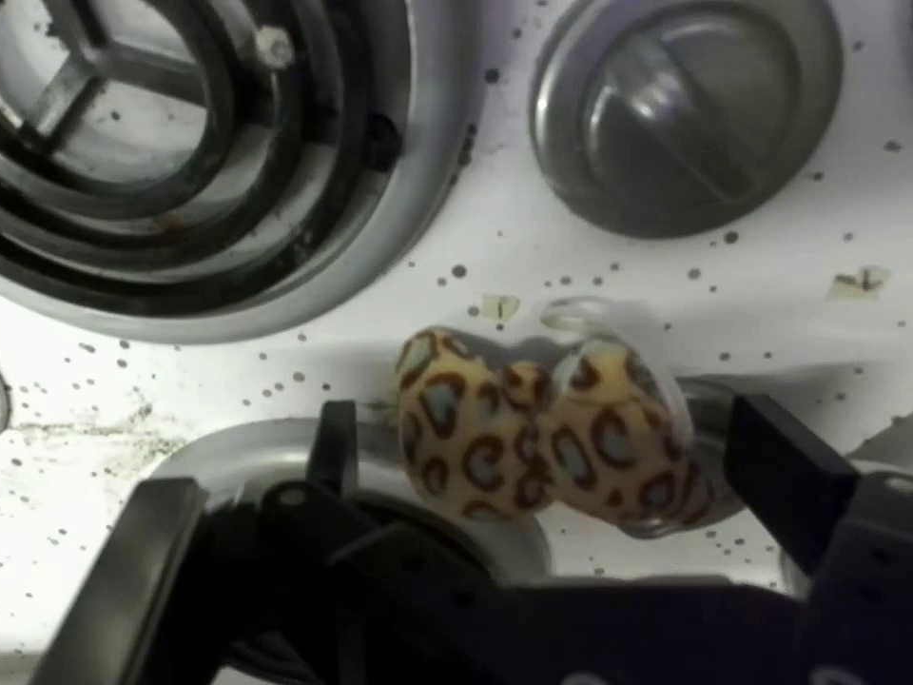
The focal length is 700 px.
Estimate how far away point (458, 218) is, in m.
0.146
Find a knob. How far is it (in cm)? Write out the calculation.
Pixel: (684, 115)
Opposite edges: (531, 119), (831, 119)
Apparent size = 831 − 531 = 300 px
Physical size ≈ 5.1 cm
Distance = focal length × physical size ÷ apparent size = 700 × 5.1 ÷ 300 = 11.9 cm
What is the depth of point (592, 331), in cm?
15.8
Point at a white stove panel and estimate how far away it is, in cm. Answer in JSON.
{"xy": [218, 381], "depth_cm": 18.3}
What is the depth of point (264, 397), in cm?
18.4
